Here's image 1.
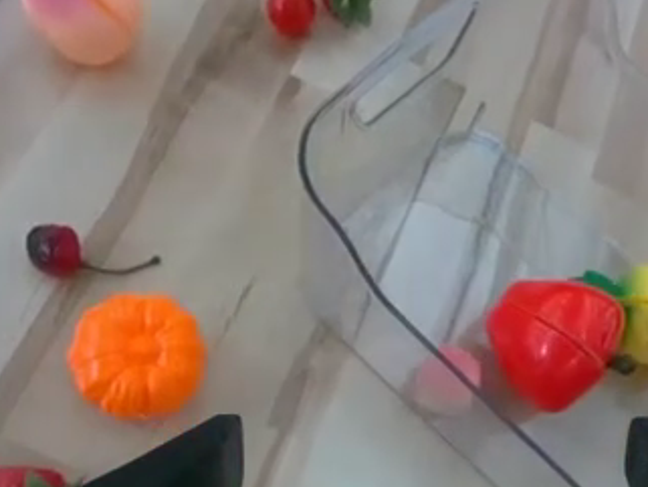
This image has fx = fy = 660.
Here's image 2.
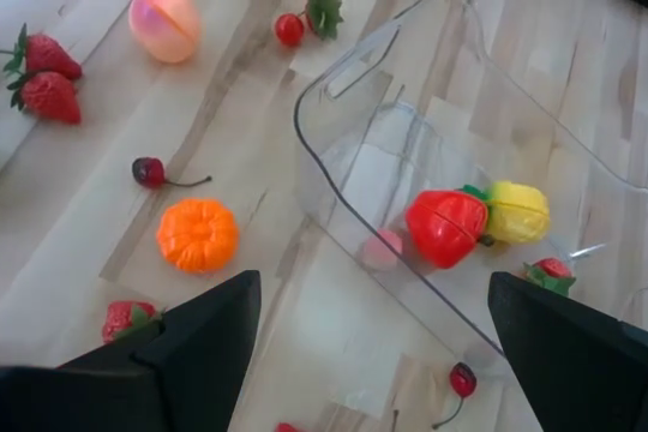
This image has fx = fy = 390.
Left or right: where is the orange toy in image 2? left
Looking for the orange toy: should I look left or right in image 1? left
